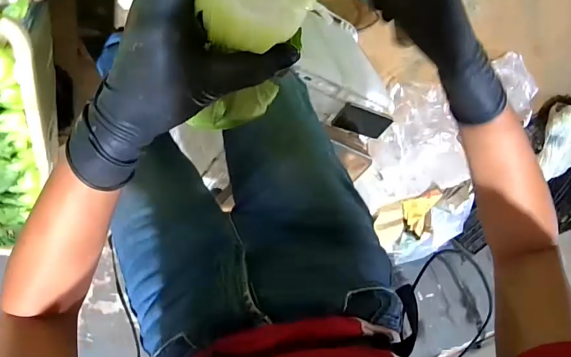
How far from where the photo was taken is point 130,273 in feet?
1.67

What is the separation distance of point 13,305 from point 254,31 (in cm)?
27.6

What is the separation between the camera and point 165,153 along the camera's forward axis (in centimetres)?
63.4

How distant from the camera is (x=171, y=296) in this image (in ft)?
1.49

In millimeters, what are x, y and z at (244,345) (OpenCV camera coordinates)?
(-34, 172, 381)

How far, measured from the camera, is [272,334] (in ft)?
1.26

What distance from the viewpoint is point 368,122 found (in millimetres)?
985

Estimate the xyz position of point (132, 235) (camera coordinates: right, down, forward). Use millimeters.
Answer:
(-205, 84, 516)

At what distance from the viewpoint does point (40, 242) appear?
244 mm

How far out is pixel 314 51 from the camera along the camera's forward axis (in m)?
0.87

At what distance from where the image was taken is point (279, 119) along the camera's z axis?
1.829ft

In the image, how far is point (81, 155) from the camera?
0.22m

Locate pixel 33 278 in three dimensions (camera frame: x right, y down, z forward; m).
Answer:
(-0.180, 0.084, 0.250)
